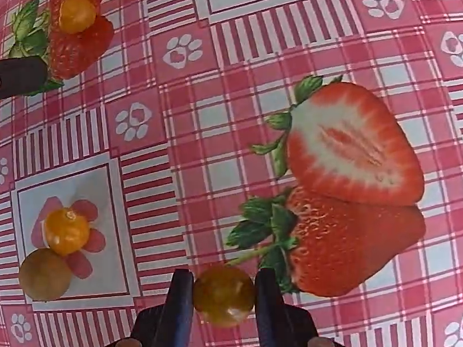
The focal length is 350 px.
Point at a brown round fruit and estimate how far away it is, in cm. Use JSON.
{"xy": [44, 273], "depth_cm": 14.3}
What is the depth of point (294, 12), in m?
0.143
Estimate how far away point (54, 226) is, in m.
0.147
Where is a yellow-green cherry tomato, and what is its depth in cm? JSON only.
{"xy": [224, 295], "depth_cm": 11.3}
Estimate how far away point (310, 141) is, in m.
0.137
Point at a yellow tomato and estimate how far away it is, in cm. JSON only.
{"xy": [66, 230], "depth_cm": 14.6}
